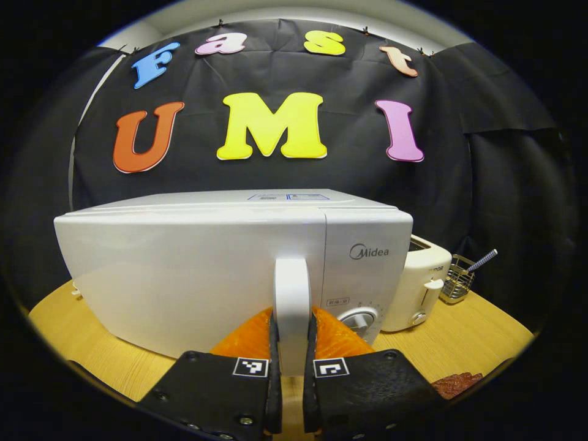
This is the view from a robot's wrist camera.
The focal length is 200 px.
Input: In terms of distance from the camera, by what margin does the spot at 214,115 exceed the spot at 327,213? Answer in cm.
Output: 38.4 cm
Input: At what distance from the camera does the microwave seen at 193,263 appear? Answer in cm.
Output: 12.6 cm
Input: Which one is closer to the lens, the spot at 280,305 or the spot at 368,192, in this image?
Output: the spot at 280,305
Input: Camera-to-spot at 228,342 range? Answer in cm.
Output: 8.6 cm
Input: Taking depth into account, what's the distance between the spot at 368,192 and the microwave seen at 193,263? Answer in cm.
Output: 57.7 cm
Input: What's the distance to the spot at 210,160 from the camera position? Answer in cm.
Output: 53.1 cm
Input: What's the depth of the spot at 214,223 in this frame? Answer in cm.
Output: 12.2 cm
